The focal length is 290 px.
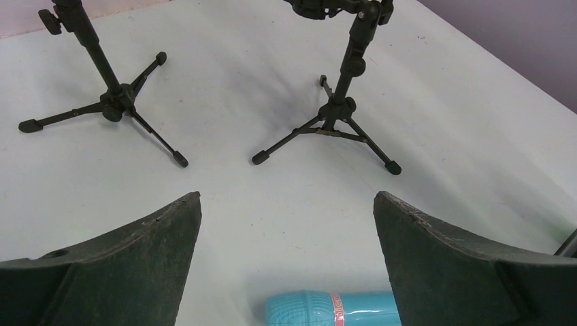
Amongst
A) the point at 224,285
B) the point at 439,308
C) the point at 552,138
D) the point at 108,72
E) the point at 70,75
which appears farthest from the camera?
the point at 552,138

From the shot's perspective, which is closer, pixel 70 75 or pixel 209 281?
pixel 209 281

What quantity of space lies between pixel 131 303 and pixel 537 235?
0.475m

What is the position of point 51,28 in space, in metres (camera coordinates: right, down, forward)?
(-0.231, -0.131, 0.280)

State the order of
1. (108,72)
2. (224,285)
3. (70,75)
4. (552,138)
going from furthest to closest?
1. (552,138)
2. (70,75)
3. (108,72)
4. (224,285)

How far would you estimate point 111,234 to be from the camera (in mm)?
94

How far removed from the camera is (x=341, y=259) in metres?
0.334

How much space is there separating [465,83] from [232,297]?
1.708 ft

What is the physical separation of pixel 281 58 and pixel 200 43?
142mm

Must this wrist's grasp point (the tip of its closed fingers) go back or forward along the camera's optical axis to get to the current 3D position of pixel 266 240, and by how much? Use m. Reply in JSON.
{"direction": "forward", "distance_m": 0.186}

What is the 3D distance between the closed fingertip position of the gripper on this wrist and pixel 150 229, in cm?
6.9

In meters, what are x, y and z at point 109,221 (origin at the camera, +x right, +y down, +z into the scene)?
(-0.203, 0.065, 0.326)

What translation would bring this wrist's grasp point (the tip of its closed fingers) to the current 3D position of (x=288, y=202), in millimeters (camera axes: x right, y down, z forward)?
(-1, 30, 214)

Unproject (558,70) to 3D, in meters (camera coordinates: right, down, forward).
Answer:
(0.518, -0.180, 0.562)

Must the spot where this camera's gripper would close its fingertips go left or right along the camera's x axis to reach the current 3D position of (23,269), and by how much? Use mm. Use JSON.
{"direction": "left", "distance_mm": 47}

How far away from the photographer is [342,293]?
315 mm

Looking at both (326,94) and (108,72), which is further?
(326,94)

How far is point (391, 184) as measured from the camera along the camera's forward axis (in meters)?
0.394

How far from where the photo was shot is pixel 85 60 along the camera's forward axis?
0.450 meters

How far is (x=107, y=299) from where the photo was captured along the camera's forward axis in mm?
74

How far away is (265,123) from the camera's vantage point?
0.425 meters

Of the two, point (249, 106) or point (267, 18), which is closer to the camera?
point (249, 106)

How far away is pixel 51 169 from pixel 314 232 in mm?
325

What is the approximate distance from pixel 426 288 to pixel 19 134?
0.483m

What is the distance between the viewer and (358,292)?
0.973 ft

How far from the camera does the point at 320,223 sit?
1.161 ft
